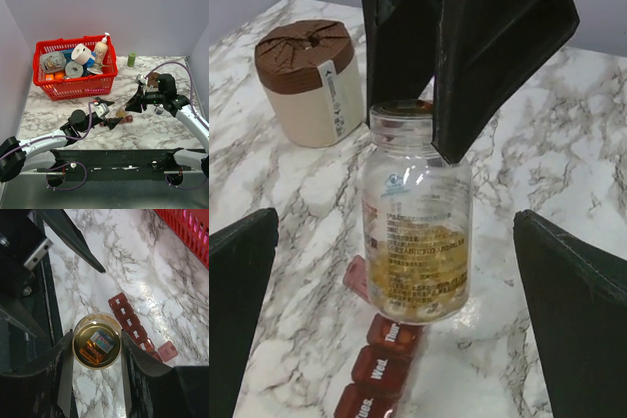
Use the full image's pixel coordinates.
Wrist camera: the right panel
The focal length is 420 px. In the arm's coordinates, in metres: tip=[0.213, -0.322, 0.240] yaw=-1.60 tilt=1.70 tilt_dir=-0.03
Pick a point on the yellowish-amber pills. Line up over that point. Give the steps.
Yellowish-amber pills: at (418, 277)
Where the gripper would land: (401, 275)
Offset right in the image ≈ 0.006 m
Offset up in the image ≈ 0.000 m
Image right, in the arm's axes = (cos(yaw), sin(yaw)) = (cos(-1.60), sin(-1.60)) = (-0.029, -1.000)
Image up, in the arm's axes = (-sin(yaw), cos(yaw)) = (1.000, -0.029)
Move = offset right * image right + offset up * image up = 0.006 * (-0.029, -1.000) + 0.000 * (1.000, -0.029) = (0.000, -0.006) m
New position = tip + move = (0.213, -0.322) + (0.000, -0.006) = (0.213, -0.328) m
Distance to move = sqrt(0.000^2 + (-0.006)^2) = 0.006 m
Lined up already (within 0.02 m)? 0.006 < 0.02, so yes
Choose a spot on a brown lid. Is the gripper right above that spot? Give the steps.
Brown lid: at (310, 78)
Where the gripper would land: (401, 275)
Offset right in the image ≈ -0.110 m
Offset up in the image ≈ 0.292 m
Image right, in the arm's axes = (cos(yaw), sin(yaw)) = (cos(-1.60), sin(-1.60)) = (-0.029, -1.000)
Image up, in the arm's axes = (-sin(yaw), cos(yaw)) = (1.000, -0.029)
Move = offset right * image right + offset up * image up = -0.110 * (-0.029, -1.000) + 0.292 * (1.000, -0.029) = (0.295, 0.102) m
New position = tip + move = (0.213, -0.322) + (0.295, 0.102) = (0.508, -0.220) m
Distance to move = sqrt(0.295^2 + 0.102^2) = 0.312 m
Lined up (within 0.02 m)? 0.312 >= 0.02, so no
